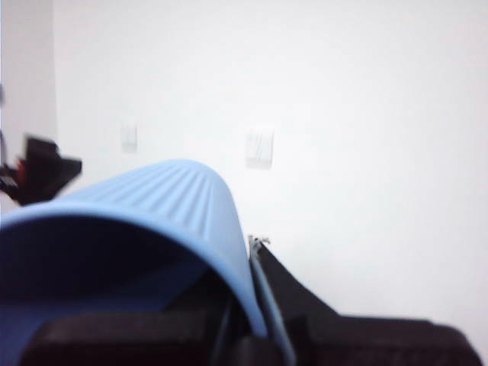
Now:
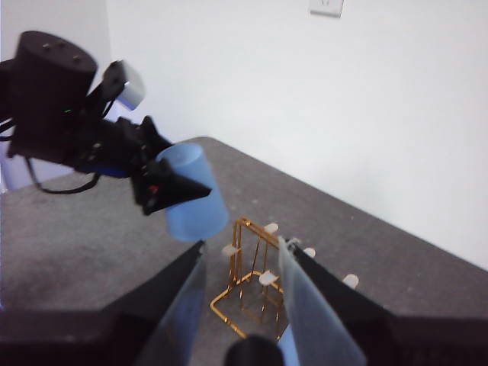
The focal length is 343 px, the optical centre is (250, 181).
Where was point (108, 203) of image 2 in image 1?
out of view
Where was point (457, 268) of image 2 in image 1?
out of view
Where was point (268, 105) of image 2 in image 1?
hidden
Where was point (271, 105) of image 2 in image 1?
hidden
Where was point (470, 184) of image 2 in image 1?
[411, 306]
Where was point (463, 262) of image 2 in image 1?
out of view
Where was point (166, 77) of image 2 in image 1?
hidden
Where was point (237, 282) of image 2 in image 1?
out of view
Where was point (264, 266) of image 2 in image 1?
out of view
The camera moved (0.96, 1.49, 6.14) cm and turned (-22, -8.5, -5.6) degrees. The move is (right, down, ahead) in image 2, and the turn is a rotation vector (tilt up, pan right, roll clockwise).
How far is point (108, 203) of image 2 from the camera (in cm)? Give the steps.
Match in image 1: out of view, so can't triangulate
Depth by eye ≈ 84.2 cm
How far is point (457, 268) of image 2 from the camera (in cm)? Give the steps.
Match in image 1: out of view, so can't triangulate
Depth by eye ≈ 77.1 cm
